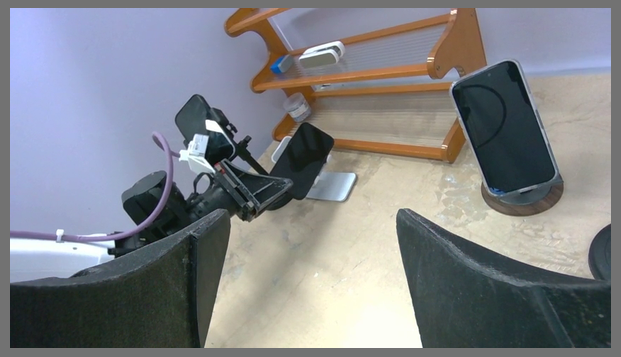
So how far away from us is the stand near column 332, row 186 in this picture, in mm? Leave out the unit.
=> 610
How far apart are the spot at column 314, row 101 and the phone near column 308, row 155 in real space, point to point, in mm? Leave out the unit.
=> 367
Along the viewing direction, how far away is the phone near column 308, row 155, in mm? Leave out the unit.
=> 569
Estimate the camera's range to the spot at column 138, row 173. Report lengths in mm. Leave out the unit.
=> 696
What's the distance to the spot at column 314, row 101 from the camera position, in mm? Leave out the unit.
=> 886
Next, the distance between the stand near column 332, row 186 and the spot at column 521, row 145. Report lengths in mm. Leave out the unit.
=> 335
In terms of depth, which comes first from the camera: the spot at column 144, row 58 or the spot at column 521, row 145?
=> spot at column 521, row 145
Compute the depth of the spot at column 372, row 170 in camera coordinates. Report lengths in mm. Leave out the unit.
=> 590
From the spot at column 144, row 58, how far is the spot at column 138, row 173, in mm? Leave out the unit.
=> 251
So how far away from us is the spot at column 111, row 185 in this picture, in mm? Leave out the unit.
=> 667
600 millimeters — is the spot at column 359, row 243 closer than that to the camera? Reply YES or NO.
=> YES
